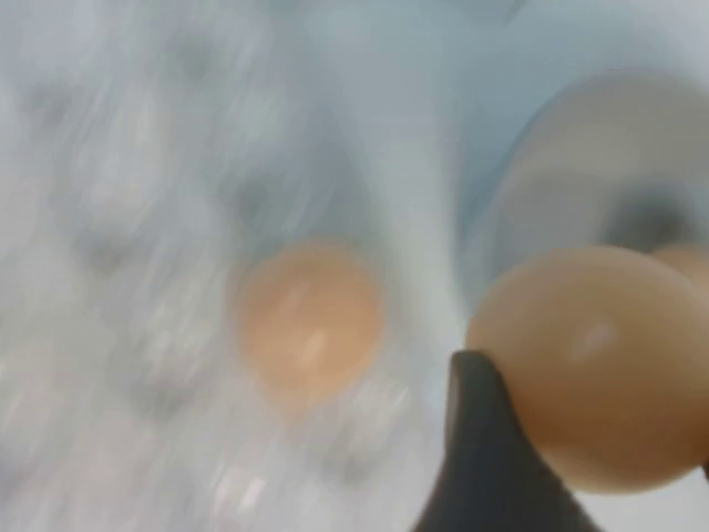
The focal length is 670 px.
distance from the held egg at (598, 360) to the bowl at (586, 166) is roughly 16.6 centimeters
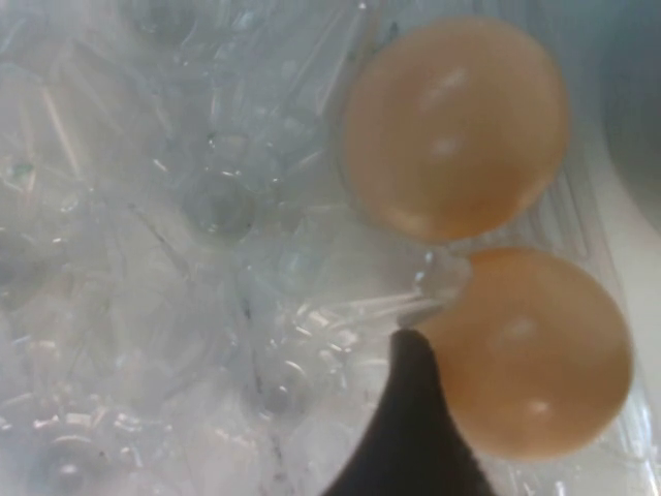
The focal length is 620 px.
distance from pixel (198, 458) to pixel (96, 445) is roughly 2.4 centimeters
